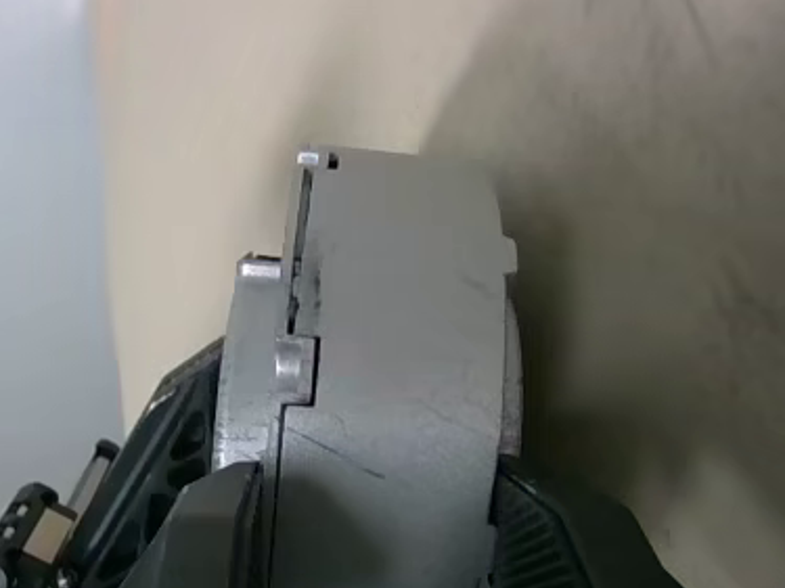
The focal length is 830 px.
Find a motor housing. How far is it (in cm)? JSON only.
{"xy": [382, 446], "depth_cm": 9.1}
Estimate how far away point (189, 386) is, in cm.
16.7
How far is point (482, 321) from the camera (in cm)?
9.5
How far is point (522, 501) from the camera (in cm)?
8.4
